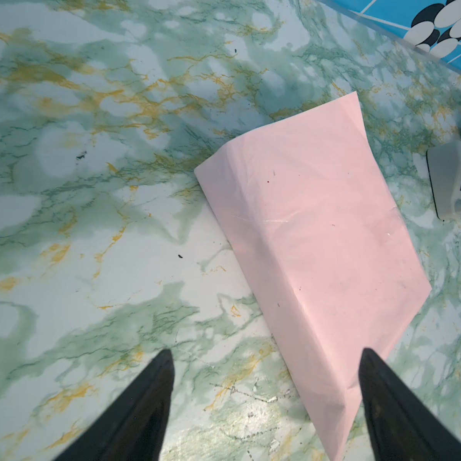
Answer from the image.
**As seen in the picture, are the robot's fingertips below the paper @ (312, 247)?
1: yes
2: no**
1

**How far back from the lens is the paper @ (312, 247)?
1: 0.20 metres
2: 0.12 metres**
1

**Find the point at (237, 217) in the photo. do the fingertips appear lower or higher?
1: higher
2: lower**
2

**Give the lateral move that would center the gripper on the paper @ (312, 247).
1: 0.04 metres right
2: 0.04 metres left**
1

